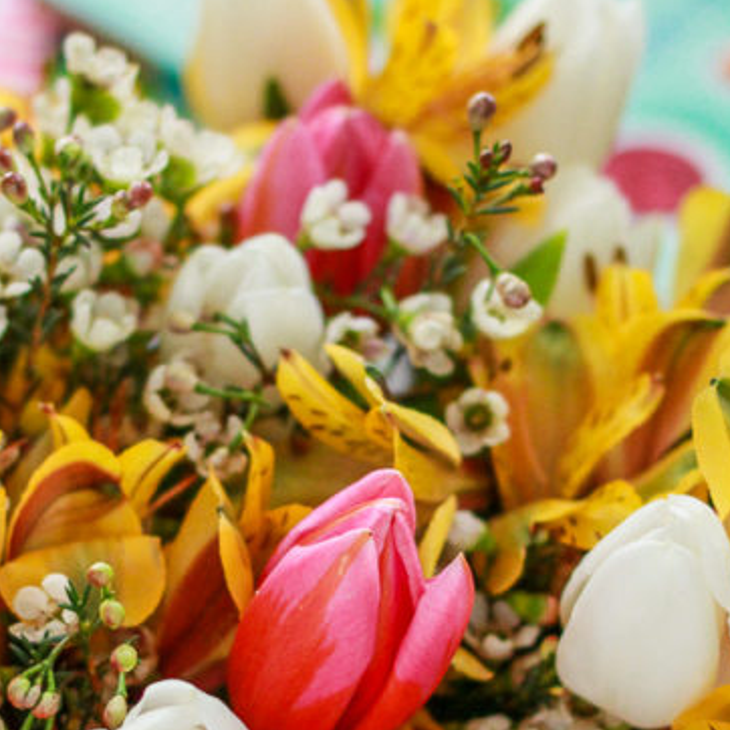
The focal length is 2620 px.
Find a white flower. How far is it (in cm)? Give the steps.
Pixel: (654, 616)
Edge pixels: (616, 718), (696, 501)
Size in pixels = sqrt((696 - 616)^2 + (718 - 501)^2) = 231 px
Actual size: about 4.0 cm
Depth = focal length * actual size / size in pixels = 2620 * 4.0 / 231 = 45.4 cm
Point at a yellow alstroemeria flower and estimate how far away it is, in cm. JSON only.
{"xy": [446, 59], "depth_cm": 51.7}
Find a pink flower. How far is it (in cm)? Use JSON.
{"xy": [345, 628], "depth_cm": 43.3}
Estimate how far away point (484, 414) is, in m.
0.482
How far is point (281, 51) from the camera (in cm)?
54.8
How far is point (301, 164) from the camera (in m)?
0.501
